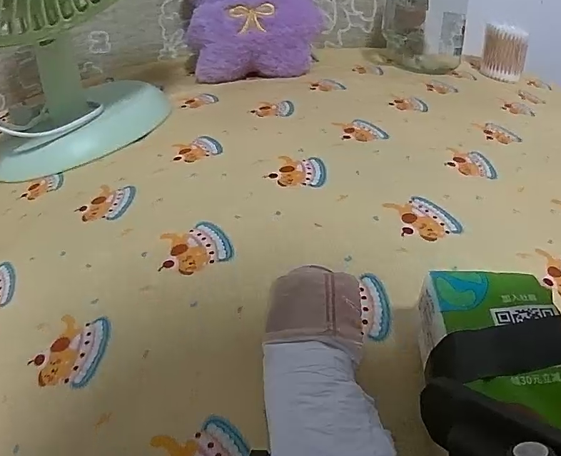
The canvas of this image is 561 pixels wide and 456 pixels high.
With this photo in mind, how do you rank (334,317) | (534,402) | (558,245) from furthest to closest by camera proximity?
1. (558,245)
2. (334,317)
3. (534,402)

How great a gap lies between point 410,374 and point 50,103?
355 millimetres

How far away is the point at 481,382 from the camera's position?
0.104 meters

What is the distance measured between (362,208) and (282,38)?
0.264 metres

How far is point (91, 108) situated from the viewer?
36.2 cm

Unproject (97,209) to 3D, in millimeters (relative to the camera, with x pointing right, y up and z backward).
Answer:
(-110, 16, -252)

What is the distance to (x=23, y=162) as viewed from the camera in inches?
12.22

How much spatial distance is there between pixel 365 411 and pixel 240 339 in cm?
6.9

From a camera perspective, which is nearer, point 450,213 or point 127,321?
point 127,321

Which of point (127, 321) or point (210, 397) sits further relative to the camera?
point (127, 321)

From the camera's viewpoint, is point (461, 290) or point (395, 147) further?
point (395, 147)

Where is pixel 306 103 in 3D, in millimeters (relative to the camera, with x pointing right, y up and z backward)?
(21, 108, -368)

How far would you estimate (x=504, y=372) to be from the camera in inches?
4.14

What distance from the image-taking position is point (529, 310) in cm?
12.1

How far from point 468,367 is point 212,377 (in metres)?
0.089

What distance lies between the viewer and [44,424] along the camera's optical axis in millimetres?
135

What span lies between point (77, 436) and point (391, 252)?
156 millimetres

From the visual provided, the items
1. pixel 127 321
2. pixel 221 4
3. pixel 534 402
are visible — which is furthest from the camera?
pixel 221 4

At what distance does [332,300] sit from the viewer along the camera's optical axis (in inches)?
5.36

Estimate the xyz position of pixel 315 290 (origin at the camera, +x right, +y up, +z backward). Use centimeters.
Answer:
(1.1, -2.0, -13.9)

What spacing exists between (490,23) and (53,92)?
0.476 metres

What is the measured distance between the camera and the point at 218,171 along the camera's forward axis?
275 millimetres

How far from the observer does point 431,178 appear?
10.24 inches
